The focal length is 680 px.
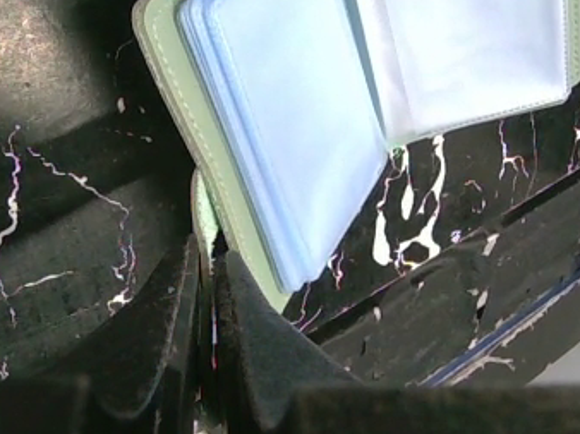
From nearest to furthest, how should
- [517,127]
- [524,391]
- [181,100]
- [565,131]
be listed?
[524,391], [181,100], [517,127], [565,131]

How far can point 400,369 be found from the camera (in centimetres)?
31.8

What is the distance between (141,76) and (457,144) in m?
0.147

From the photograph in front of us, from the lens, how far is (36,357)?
188 millimetres

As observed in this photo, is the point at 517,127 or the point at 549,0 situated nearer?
the point at 549,0

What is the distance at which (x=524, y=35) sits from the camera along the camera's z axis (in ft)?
0.680

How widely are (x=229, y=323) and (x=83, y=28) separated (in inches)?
3.81

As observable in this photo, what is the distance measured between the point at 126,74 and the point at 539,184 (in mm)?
227

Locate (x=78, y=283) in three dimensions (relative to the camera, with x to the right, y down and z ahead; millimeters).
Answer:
(-60, 19, 188)

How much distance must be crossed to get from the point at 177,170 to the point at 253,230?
3.7 centimetres

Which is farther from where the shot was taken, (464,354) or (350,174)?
(464,354)

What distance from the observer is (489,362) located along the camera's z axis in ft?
1.182

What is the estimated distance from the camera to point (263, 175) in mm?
167

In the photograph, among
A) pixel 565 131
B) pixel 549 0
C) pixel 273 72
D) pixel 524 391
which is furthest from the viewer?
pixel 565 131

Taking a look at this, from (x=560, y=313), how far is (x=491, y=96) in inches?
8.52

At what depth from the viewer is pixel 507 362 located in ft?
1.220

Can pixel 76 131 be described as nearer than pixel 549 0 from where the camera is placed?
Yes

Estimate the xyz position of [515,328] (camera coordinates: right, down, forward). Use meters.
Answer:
(0.116, 0.057, 0.368)

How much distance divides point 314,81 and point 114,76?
0.179 feet

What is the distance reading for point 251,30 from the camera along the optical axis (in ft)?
0.511

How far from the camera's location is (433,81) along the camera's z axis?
21.6 cm

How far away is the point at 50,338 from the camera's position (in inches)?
7.43

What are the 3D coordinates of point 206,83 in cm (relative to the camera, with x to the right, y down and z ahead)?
(-1.9, -3.0, 14.9)
